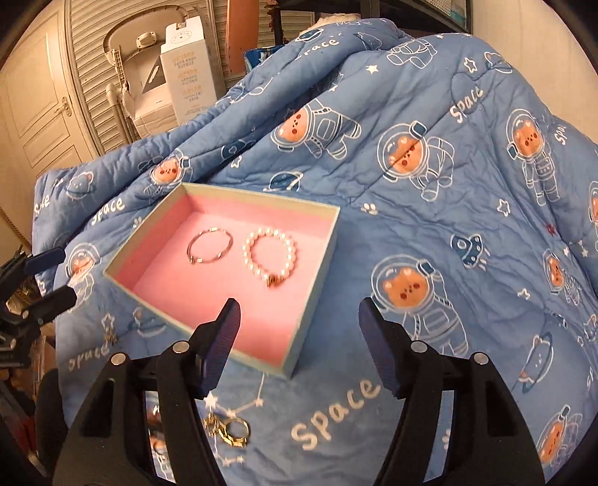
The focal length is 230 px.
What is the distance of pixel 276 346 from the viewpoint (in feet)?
0.573

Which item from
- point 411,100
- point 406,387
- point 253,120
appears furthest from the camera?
point 253,120

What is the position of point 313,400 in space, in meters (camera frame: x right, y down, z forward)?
(0.011, 0.118, 0.141)

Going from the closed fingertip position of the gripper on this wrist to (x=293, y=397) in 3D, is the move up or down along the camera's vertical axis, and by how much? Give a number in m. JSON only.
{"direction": "down", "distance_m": 0.080}

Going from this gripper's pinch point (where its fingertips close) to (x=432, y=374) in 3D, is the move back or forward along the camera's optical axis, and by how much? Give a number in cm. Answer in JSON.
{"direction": "back", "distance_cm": 7.3}

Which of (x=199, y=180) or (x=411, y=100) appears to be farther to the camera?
(x=199, y=180)

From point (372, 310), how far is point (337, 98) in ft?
0.797

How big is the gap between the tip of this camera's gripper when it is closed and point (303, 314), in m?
0.016

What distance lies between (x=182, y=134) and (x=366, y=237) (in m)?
0.315

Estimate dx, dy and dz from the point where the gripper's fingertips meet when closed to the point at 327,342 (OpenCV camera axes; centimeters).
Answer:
(2.2, 4.5, 4.3)

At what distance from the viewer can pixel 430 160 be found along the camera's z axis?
0.234 meters

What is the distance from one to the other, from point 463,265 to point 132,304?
0.367m

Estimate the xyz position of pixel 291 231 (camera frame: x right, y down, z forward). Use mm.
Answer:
(-8, -11, 253)

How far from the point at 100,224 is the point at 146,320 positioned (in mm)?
187

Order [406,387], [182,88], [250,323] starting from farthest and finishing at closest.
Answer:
[182,88] → [250,323] → [406,387]

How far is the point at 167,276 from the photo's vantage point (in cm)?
22.3

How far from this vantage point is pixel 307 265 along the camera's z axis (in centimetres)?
22.7

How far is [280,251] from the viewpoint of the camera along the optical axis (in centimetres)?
23.9

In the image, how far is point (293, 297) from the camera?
8.06 inches

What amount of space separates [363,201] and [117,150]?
1.268 feet

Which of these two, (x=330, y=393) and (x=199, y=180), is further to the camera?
(x=199, y=180)

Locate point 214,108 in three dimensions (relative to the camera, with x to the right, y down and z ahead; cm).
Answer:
(-14.5, -22.9, 33.0)

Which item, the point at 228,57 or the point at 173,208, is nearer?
the point at 173,208

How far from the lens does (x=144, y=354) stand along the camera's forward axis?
0.531ft

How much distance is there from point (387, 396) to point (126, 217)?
0.380 meters

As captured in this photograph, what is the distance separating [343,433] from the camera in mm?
121

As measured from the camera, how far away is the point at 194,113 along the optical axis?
18.51 inches
